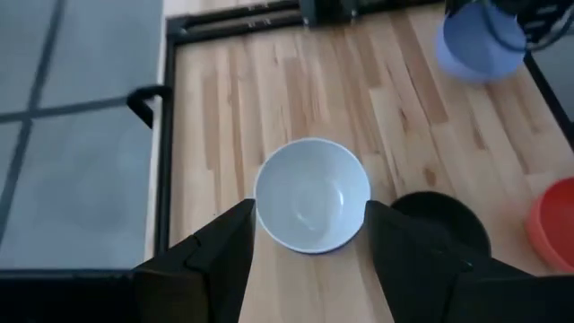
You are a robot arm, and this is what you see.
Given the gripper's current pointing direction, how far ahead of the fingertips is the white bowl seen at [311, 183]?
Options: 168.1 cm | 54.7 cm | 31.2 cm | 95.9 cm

31.2 cm

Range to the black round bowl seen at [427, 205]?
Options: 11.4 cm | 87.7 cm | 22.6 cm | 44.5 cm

44.5 cm

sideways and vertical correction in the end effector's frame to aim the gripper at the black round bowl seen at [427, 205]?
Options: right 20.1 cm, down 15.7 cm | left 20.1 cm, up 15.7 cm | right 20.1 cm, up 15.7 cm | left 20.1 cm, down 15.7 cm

right 20.1 cm, down 15.7 cm

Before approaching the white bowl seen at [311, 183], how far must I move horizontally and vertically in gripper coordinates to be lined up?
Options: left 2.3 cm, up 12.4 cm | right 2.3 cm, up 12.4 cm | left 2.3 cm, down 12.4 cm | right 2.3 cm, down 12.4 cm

right 2.3 cm, down 12.4 cm

